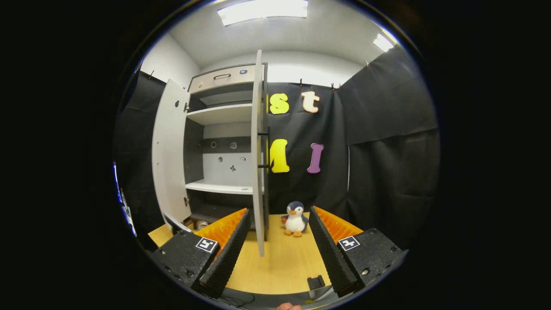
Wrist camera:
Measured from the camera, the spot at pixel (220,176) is 0.837 metres away.
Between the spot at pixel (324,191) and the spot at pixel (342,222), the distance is 1.083 metres.
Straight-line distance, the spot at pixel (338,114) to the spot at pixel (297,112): 0.423 metres.
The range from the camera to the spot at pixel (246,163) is 0.841 metres.
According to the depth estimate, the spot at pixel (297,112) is 1.037 metres from the camera.
